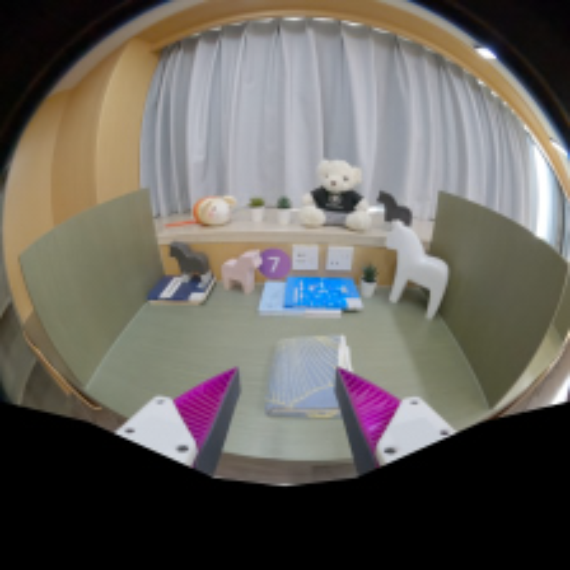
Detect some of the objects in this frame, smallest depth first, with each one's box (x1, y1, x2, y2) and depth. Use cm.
blue patterned notebook: [265, 336, 351, 417], 45.7 cm
white horse figurine: [387, 221, 448, 318], 59.7 cm
blue book: [285, 277, 361, 310], 70.0 cm
white horse figurine: [221, 249, 262, 293], 70.6 cm
black horse figurine: [170, 242, 209, 277], 71.2 cm
small potted plant: [361, 265, 377, 298], 71.3 cm
black horse figurine: [377, 191, 412, 226], 71.6 cm
light blue book: [257, 282, 305, 316], 72.3 cm
white teddy bear: [300, 160, 372, 232], 72.4 cm
blue book: [148, 275, 216, 305], 72.5 cm
white wall socket: [326, 247, 354, 272], 74.3 cm
orange and white plush toy: [165, 196, 237, 226], 74.3 cm
white wall socket: [293, 244, 318, 270], 75.0 cm
small potted plant: [277, 196, 293, 226], 76.7 cm
small potted plant: [249, 196, 265, 221], 80.9 cm

